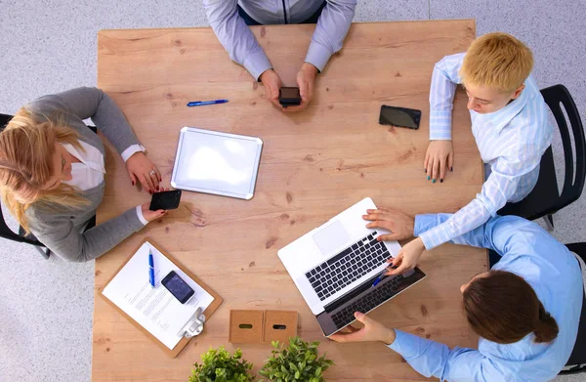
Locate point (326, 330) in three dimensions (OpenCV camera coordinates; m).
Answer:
(0.09, 0.38, 1.20)

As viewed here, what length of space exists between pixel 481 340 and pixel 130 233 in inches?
40.6

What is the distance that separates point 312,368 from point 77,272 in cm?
138

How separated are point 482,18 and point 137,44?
5.32 ft

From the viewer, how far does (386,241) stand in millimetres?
1287

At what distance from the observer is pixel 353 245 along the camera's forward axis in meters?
1.29

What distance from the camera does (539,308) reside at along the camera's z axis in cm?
106

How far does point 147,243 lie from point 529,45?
1924 mm

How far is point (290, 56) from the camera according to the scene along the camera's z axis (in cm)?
140

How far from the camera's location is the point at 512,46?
1076 mm

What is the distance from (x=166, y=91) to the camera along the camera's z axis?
4.55 feet

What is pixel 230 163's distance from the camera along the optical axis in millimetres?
1337

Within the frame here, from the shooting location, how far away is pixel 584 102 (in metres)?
2.04

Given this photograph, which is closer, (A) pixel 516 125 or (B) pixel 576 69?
(A) pixel 516 125

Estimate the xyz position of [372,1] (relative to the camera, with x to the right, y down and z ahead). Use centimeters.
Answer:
(39, -93, 218)

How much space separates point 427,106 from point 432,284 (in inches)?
21.0

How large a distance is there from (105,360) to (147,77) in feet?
2.81

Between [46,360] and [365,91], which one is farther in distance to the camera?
[46,360]

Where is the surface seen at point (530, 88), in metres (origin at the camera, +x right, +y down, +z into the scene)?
(0.64, -0.27, 1.18)

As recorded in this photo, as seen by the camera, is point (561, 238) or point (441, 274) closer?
point (441, 274)

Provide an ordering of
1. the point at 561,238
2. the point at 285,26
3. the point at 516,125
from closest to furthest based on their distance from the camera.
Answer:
the point at 516,125 < the point at 285,26 < the point at 561,238

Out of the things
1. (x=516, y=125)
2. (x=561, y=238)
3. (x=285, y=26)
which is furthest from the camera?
(x=561, y=238)

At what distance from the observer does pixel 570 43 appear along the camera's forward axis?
2086 millimetres
